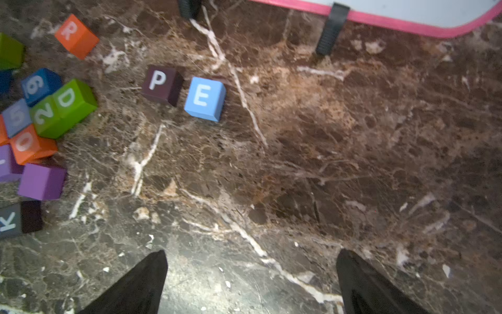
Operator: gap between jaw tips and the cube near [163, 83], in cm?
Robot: About 15.9 cm straight-line.
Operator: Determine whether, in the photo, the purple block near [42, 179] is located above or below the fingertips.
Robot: In the photo, the purple block near [42, 179] is above the fingertips.
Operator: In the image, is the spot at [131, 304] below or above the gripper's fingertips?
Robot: The spot at [131, 304] appears below the gripper's fingertips in the image.
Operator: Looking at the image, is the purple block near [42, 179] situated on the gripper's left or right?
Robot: Going by the photo, left.
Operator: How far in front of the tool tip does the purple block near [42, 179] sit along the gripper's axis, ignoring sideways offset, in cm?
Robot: About 8.1 cm along the axis.
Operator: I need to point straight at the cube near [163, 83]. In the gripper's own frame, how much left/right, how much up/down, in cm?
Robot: It's 8.2 cm to the left and 7.5 cm up.
